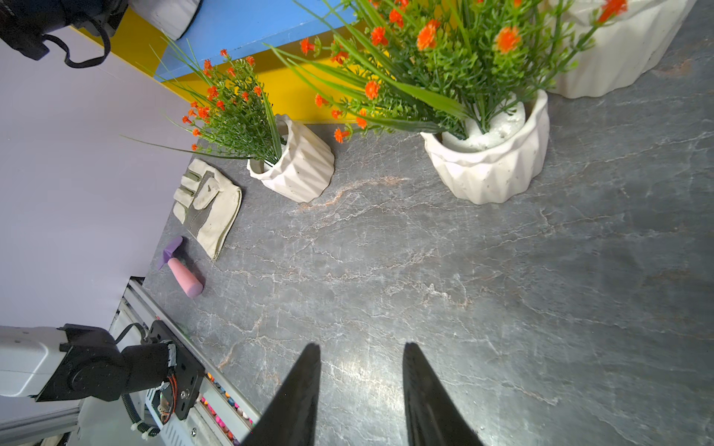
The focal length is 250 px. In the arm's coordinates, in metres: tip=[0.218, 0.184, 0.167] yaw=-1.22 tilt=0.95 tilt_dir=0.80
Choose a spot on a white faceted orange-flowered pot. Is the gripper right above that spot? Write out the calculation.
White faceted orange-flowered pot: at (633, 41)
Where the gripper would land: (451, 336)
Offset right in the picture ≈ 0.150 m
Offset up in the picture ≈ 0.176 m
Picture right, in the arm's axes = (cos(yaw), sin(yaw)) = (cos(-1.22), sin(-1.22)) = (0.344, -0.939)
Picture up, in the arm's axes = (-sin(yaw), cos(yaw)) = (0.939, 0.344)
Move = offset right · picture right + offset up · picture up = 0.150 · (0.344, -0.939) + 0.176 · (0.939, 0.344) = (0.217, -0.080) m
New position = tip + move = (0.218, 0.184) + (0.217, -0.080) = (0.435, 0.104) m
Length of the move = √(0.217² + (-0.080)²) = 0.231 m
Lined up (within 0.02 m)? 0.231 ≥ 0.02, so no
